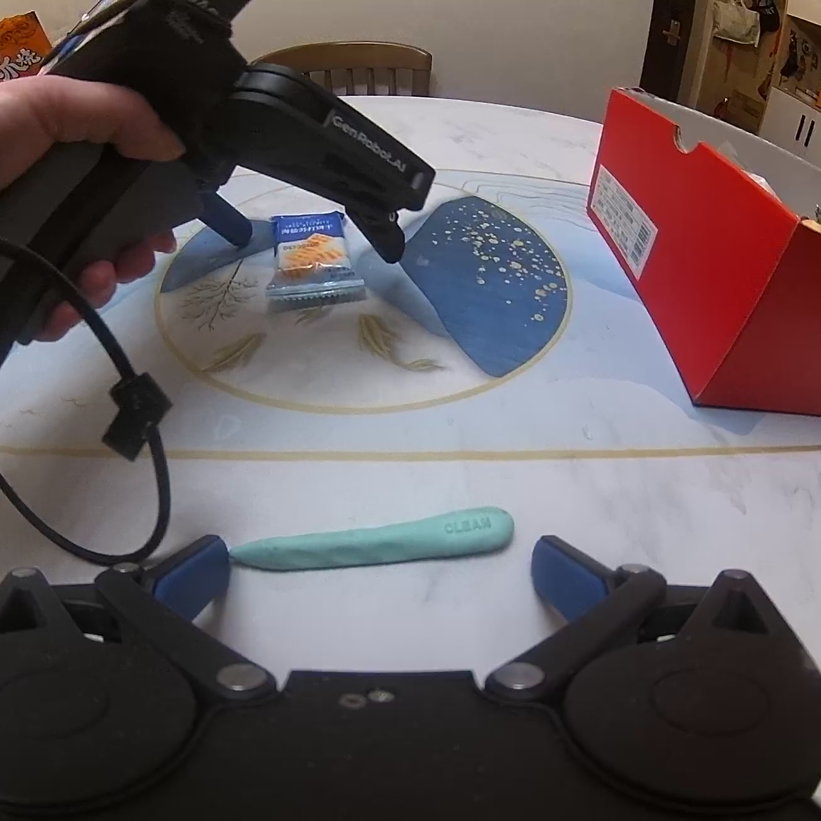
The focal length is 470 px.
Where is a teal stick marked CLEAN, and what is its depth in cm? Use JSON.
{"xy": [482, 528], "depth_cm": 15.2}
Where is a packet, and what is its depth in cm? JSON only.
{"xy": [314, 272], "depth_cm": 23.3}
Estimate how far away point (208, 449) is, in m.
0.18
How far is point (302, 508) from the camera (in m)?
0.16
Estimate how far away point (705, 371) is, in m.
0.18
